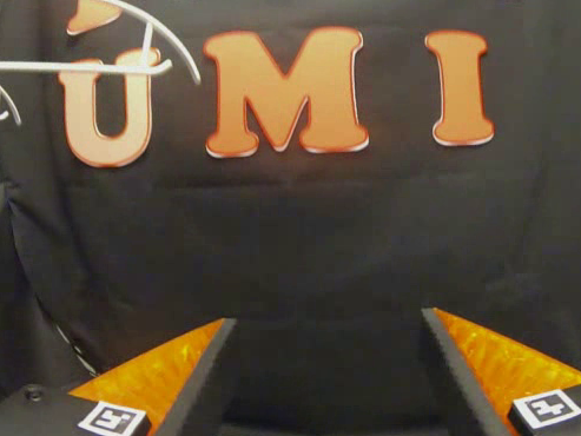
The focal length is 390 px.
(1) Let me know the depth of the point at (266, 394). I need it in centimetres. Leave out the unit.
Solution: 106.4
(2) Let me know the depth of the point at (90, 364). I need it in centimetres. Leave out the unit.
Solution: 107.1
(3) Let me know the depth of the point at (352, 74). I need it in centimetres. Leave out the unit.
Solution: 81.9
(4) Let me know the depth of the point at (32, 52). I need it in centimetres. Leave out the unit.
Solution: 77.8
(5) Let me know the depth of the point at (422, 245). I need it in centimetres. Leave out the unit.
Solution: 90.4
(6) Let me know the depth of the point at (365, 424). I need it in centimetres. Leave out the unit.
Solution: 111.4
